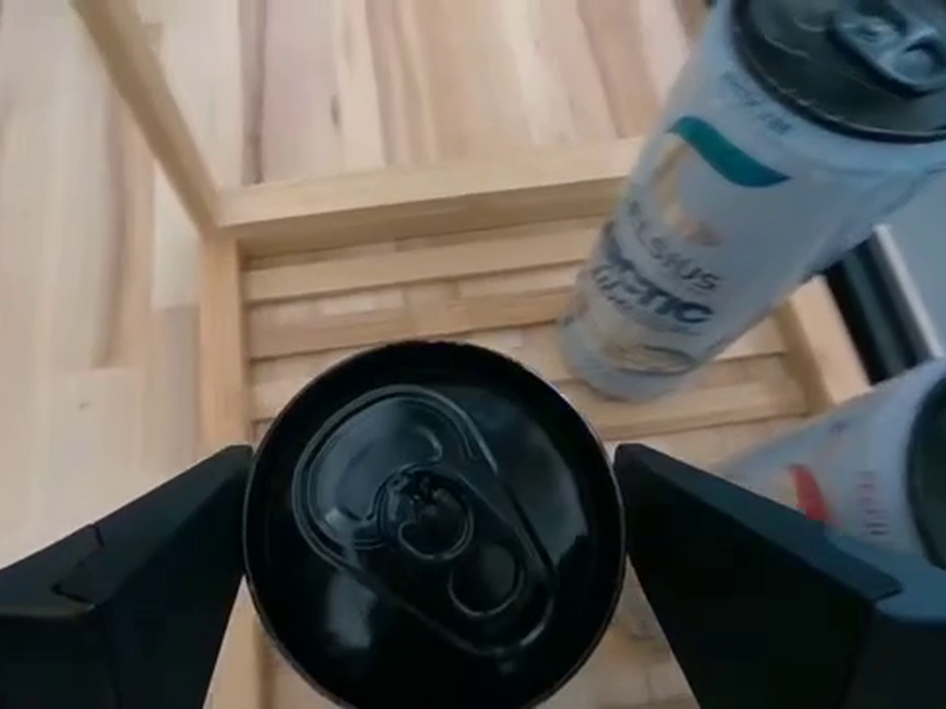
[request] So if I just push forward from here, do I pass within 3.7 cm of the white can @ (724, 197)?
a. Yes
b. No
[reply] b. No
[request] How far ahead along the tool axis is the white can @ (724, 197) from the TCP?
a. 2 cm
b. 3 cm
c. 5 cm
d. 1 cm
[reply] c. 5 cm
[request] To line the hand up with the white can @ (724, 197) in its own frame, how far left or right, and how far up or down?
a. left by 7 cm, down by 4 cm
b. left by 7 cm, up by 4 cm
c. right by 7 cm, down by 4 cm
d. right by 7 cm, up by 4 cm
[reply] d. right by 7 cm, up by 4 cm
